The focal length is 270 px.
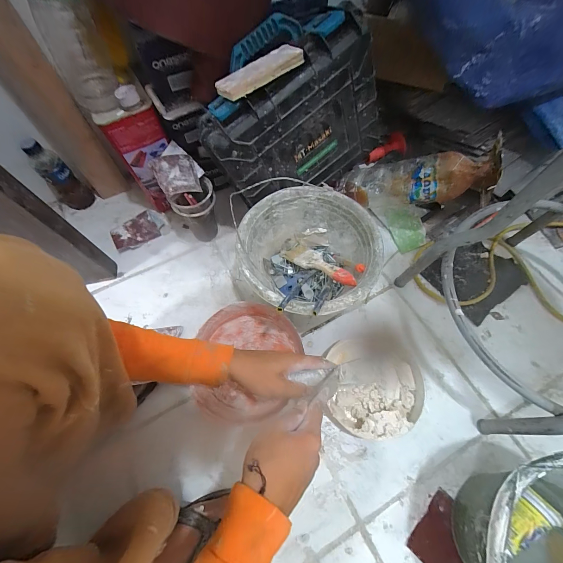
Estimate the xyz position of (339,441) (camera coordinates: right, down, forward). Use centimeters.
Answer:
(10.2, 27.9, 47.2)

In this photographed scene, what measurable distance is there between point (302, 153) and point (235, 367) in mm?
402

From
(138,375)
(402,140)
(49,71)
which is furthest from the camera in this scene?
(402,140)

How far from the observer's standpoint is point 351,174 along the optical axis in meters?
0.62

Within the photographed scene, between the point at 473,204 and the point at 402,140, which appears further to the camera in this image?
the point at 402,140

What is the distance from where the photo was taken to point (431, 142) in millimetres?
665

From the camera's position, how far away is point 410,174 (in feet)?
1.77

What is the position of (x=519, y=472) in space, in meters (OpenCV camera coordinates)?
(0.277, 0.223, 0.315)

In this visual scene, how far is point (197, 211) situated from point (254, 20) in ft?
1.07

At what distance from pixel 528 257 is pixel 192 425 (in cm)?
80.7

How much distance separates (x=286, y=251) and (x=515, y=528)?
1.868 feet

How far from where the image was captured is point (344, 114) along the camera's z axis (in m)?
0.50

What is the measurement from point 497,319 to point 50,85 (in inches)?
38.16

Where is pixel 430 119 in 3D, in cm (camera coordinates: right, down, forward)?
(34.6, -37.7, 62.7)

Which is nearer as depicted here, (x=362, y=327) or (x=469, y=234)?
(x=469, y=234)

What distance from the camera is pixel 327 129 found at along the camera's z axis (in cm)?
50.9

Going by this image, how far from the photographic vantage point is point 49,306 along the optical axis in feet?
0.52

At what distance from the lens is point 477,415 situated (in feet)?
1.61

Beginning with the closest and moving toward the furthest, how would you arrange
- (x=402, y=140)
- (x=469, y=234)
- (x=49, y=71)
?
(x=469, y=234) → (x=49, y=71) → (x=402, y=140)

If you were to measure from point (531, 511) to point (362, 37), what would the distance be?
2.495 feet

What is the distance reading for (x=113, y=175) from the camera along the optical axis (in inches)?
26.13

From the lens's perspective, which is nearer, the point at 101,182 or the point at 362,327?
the point at 362,327

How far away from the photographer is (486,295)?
580 mm
